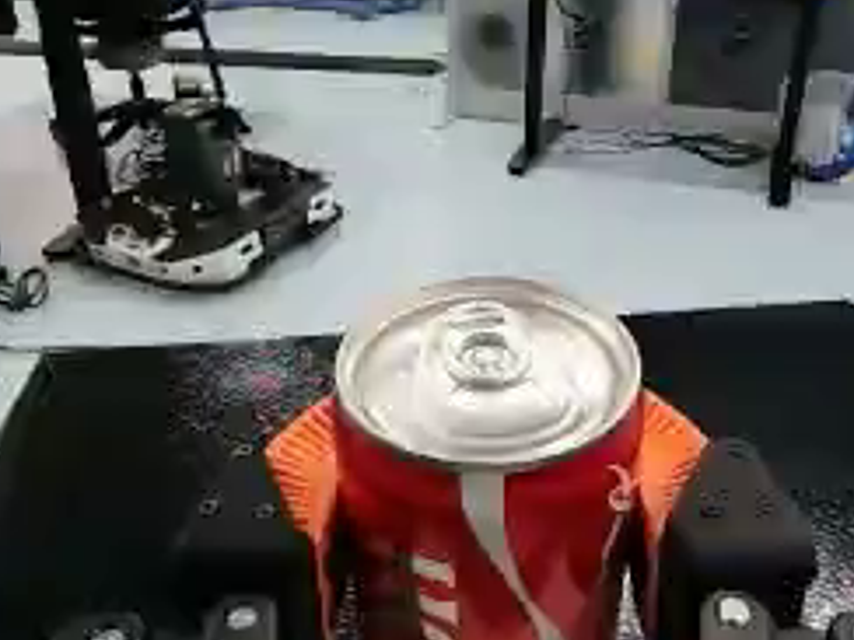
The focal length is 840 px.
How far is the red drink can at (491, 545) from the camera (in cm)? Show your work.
Real span ≈ 4.8 cm
Endpoints: (358, 545), (617, 545)
Span in the image = 617 - 358 = 259 px
Distance from the camera = focal length * real span / span in the image = 840 * 4.8 / 259 = 15.6 cm
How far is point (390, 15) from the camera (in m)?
5.10
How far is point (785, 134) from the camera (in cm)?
272.9
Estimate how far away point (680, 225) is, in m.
2.54
